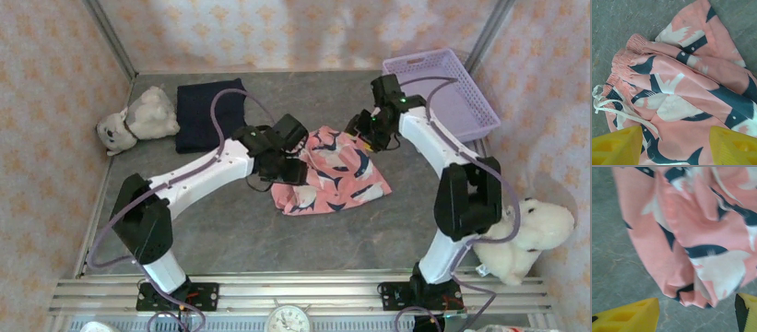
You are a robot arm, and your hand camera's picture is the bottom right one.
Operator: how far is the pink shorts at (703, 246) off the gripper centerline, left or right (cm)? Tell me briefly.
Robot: My estimate is 0.8 centimeters to the right.
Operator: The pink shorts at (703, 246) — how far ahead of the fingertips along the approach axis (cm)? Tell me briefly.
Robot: The pink shorts at (703, 246): 8.0 centimeters.
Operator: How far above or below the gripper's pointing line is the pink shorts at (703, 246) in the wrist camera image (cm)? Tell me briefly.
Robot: Go 0.5 centimeters up.
